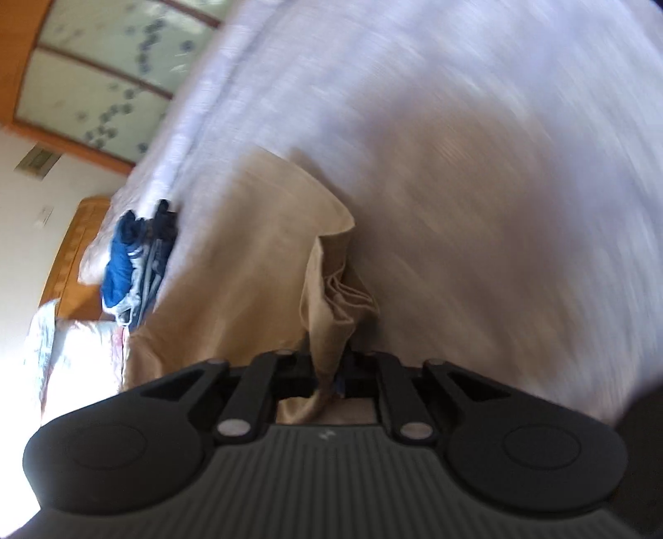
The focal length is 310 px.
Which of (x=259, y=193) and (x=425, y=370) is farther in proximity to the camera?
(x=259, y=193)

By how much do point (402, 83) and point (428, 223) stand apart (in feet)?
0.377

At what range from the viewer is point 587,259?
0.250 feet

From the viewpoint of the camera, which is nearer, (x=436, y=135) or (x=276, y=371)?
(x=276, y=371)

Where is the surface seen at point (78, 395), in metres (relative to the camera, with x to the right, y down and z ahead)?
(-0.857, 0.444, 0.751)

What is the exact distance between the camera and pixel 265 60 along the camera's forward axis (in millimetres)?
525

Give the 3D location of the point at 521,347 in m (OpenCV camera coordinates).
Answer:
(0.068, 0.028, 0.089)

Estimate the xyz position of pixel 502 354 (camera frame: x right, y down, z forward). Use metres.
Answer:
(0.063, 0.031, 0.094)

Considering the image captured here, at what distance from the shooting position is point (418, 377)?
0.084m

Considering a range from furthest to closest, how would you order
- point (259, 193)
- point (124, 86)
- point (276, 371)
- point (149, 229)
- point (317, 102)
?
point (124, 86), point (149, 229), point (317, 102), point (259, 193), point (276, 371)

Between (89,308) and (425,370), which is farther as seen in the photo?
(89,308)

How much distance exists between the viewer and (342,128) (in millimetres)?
227

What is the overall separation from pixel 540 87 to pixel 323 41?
330mm

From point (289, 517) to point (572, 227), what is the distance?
0.116 meters

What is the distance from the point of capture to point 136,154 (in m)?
2.077

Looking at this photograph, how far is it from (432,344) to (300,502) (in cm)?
9.3

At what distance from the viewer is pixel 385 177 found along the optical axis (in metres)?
0.173

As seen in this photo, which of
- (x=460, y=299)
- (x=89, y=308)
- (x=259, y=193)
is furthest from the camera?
(x=89, y=308)

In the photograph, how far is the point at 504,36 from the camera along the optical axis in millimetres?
119

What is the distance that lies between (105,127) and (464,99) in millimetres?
2647

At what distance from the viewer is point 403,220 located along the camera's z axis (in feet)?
0.503

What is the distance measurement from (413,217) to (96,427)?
0.492 feet

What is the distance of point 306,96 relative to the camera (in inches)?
11.96
